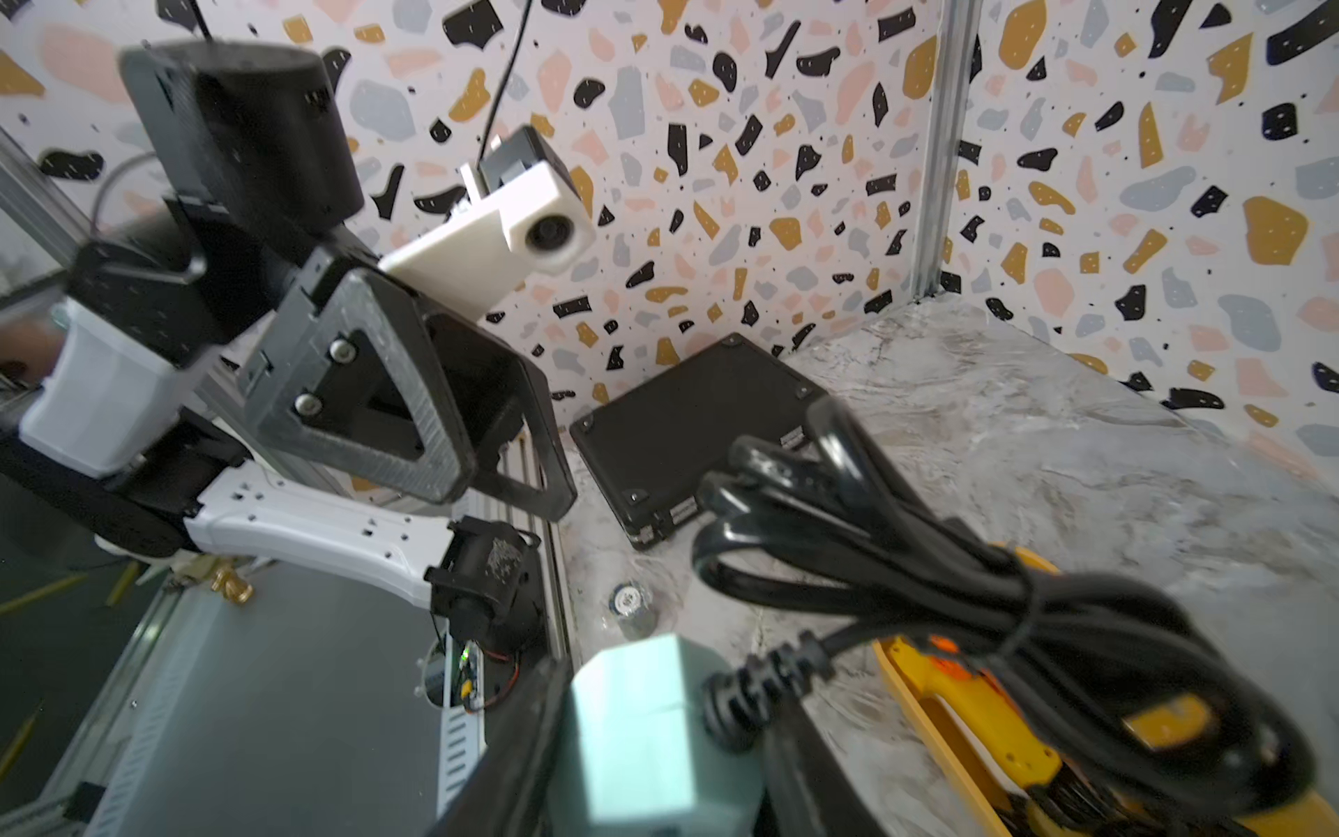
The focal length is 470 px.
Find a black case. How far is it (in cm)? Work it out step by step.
Pixel: (657, 437)
Endpoints: (601, 490), (801, 375)
Apparent size = √((801 − 601)² + (490 − 375)²) = 231 px
Physical size ≈ 29.2 cm
Distance from the camera = focal length × physical size / apparent size = 470 × 29.2 / 231 = 59.4 cm
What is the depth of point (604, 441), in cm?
61.5
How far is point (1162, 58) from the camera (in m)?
0.453
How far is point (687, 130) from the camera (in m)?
0.599
